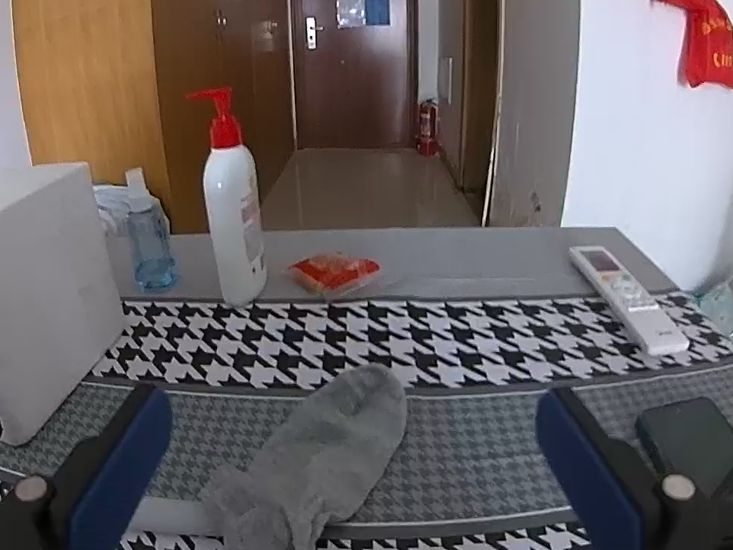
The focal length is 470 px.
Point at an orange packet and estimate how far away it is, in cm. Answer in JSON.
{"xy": [335, 271], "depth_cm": 44.3}
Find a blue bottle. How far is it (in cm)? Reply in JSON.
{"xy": [151, 247], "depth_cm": 44.7}
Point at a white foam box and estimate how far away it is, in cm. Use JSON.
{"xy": [2, 304], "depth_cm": 24.6}
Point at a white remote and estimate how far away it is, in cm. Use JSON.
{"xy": [627, 296], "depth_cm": 38.7}
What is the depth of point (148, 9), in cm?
119.6
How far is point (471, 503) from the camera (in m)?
0.238
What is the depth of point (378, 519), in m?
0.232
